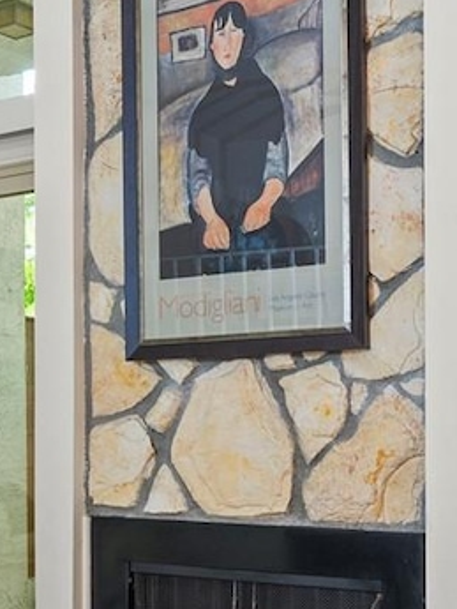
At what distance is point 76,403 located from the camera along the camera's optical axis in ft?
9.71

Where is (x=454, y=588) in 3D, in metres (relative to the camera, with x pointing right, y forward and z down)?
(0.47, 2.37, 0.59)

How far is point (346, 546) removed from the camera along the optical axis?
2.56 metres

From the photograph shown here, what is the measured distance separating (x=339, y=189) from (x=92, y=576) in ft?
3.88

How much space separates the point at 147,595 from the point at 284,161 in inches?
44.8

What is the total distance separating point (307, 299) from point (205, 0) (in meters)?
0.80

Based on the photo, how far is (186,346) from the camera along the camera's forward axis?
283 centimetres

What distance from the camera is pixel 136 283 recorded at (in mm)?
2906

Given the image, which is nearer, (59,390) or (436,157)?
(436,157)

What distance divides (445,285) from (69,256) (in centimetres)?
104

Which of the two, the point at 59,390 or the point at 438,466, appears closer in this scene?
the point at 438,466

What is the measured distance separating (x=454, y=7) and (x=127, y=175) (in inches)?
36.2

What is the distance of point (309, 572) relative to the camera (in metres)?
2.61

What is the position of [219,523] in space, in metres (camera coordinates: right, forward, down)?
(-0.02, 2.75, 0.53)

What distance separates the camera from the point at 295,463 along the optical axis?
8.73 ft

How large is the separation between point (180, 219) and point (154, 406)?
474 millimetres

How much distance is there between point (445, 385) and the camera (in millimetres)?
2418

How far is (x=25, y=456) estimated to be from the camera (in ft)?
12.7

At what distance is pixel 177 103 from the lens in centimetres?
290

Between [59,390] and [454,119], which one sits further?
[59,390]

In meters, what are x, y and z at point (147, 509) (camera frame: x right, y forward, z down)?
(-0.21, 2.87, 0.52)
